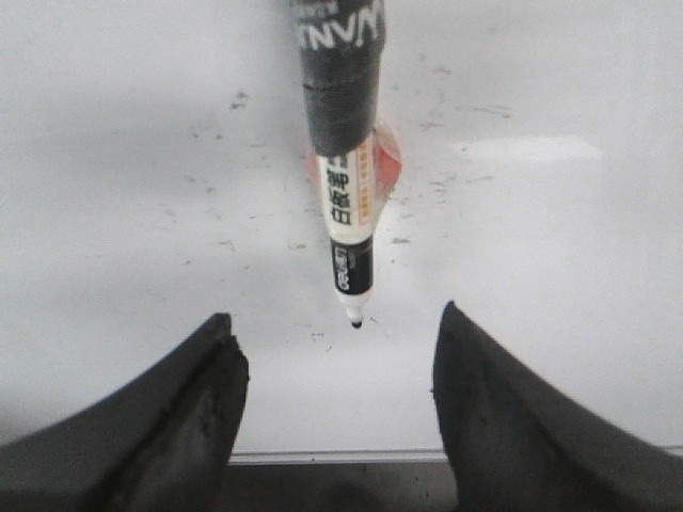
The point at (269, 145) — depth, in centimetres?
16.9
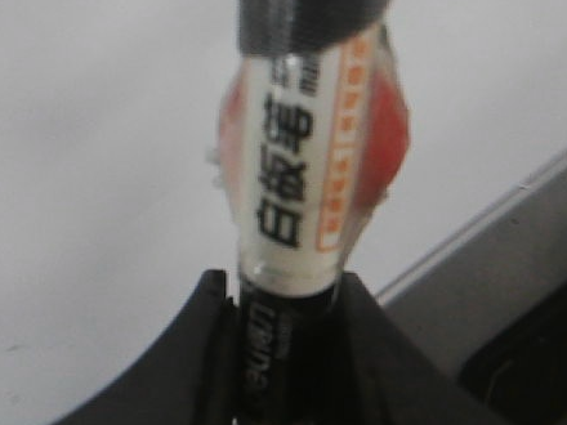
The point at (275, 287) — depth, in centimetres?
9.2
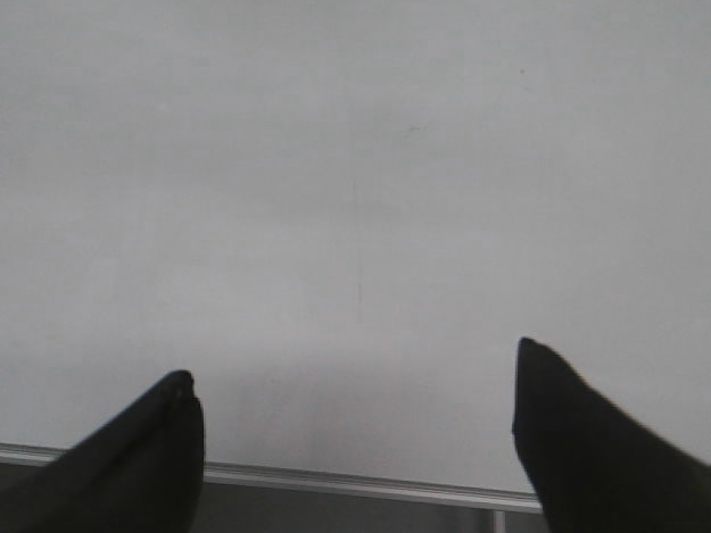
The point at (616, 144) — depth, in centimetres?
26.4
